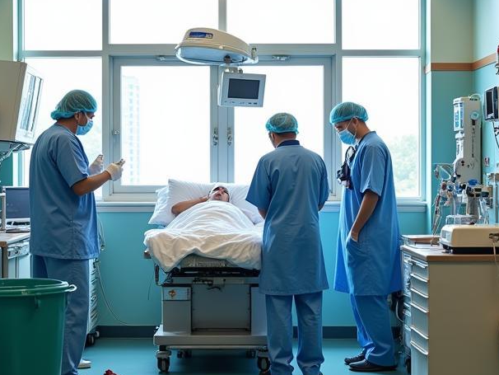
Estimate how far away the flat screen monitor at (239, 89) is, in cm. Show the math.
Edge pixels: (219, 89), (265, 89)
Real span: about 34.8 cm
Apparent span = 265 - 219 = 46 px
Focal length: about 860 px
Distance from the camera = focal length * real span / apparent span = 860 * 34.8 / 46 = 650.6 cm
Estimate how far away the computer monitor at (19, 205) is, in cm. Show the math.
Edge pixels: (17, 186), (18, 224)
Real span: about 28.3 cm
Apparent span = sqrt((18 - 17)^2 + (224 - 186)^2) = 38 px
Distance from the camera = focal length * real span / apparent span = 860 * 28.3 / 38 = 640.5 cm
